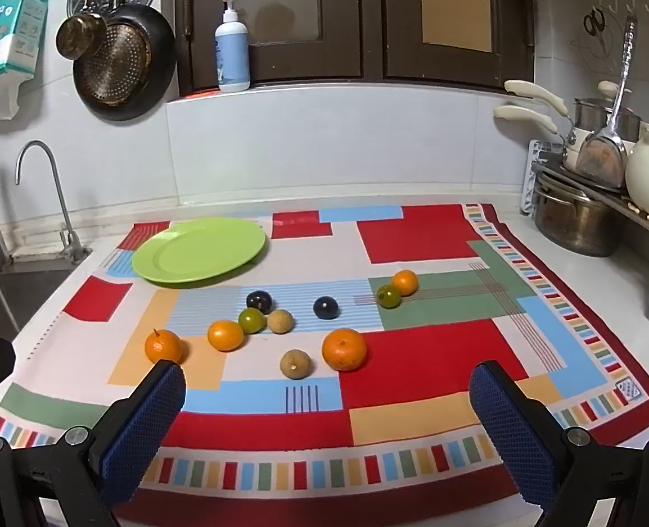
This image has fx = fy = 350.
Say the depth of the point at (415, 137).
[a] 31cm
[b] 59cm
[b]
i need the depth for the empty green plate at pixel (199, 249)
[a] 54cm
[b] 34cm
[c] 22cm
[a]
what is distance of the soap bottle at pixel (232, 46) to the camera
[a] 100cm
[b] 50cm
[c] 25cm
[b]
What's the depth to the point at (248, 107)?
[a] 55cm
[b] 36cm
[a]
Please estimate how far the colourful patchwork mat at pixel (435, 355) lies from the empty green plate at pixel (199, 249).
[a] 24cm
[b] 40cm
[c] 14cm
[b]
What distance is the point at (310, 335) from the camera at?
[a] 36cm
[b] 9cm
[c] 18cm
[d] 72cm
[a]
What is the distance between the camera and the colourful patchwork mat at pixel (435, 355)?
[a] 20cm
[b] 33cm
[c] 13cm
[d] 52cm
[b]
